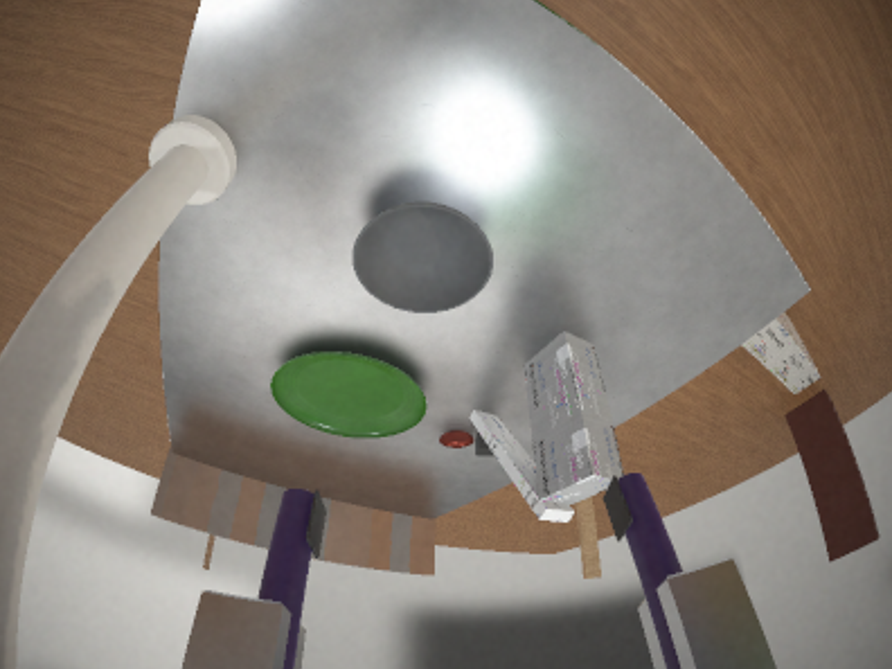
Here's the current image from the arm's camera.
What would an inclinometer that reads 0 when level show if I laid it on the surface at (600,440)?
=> 90°
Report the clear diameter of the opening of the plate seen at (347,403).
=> 9.3 in
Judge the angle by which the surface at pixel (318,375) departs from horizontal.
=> 1°
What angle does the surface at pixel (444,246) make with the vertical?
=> 89°
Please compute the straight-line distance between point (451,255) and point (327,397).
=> 13.4 in
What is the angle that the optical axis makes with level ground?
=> 41°
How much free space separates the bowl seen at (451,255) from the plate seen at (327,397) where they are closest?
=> 4.8 in
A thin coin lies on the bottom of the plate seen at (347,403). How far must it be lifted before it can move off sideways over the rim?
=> 0.8 in
